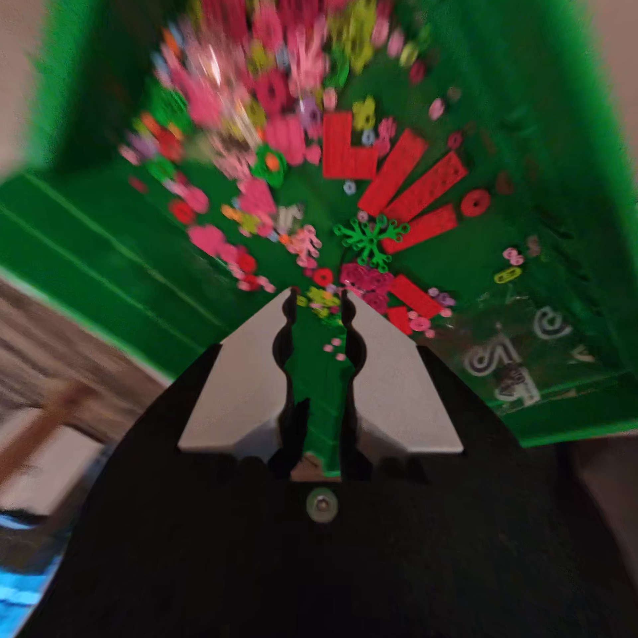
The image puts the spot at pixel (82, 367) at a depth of 1881 millimetres.
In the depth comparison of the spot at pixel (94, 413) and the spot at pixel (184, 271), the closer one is the spot at pixel (184, 271).
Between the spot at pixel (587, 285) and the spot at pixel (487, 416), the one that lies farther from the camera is the spot at pixel (587, 285).
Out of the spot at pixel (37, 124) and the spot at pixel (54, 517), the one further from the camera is the spot at pixel (54, 517).
